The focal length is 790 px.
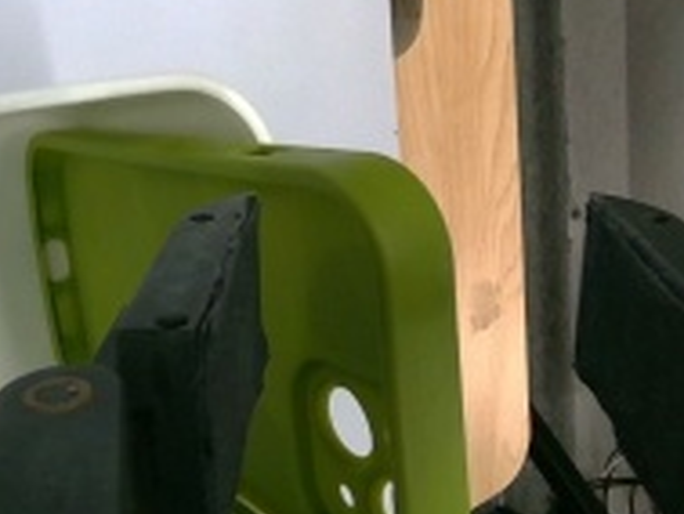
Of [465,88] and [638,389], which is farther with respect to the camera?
[465,88]

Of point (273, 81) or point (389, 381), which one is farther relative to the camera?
point (273, 81)

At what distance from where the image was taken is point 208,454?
0.076 meters

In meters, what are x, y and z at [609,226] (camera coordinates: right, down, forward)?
(0.032, -0.004, 0.094)

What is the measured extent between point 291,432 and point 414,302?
49 millimetres

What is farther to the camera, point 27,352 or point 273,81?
point 273,81

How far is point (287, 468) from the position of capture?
0.148 metres

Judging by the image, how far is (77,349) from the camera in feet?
0.739

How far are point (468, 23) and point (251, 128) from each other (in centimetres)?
22.5

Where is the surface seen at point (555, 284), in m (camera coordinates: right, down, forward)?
(0.384, 0.047, 1.410)

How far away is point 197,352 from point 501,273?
32.7 centimetres

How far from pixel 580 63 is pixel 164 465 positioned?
1.421 meters

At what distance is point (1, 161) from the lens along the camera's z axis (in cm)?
21.3

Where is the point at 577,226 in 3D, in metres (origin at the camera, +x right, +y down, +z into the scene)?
(0.429, -0.058, 1.427)

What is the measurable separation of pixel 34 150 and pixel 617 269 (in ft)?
0.543

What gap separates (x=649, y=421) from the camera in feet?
0.283

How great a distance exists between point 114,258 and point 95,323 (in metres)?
0.029

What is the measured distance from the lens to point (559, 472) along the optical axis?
123.7cm

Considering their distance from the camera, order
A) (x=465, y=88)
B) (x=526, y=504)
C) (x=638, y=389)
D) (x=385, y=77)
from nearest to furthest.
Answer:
(x=638, y=389)
(x=385, y=77)
(x=465, y=88)
(x=526, y=504)

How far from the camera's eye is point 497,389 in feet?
1.292

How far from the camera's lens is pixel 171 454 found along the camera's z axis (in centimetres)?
7.5

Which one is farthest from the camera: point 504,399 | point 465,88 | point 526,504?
point 526,504

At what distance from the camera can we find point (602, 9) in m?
1.394
